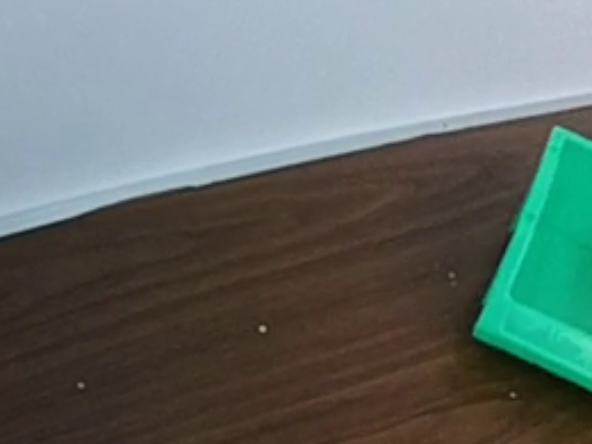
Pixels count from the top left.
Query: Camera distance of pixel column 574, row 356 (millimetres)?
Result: 429 mm
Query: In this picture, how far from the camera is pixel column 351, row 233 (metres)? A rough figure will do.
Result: 0.52 m
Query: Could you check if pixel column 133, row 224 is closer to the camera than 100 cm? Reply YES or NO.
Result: YES
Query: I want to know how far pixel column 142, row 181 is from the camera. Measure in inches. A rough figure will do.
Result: 21 in
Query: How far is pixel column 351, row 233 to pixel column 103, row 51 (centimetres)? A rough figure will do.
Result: 20 cm
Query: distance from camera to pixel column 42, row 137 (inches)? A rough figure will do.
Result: 19 in
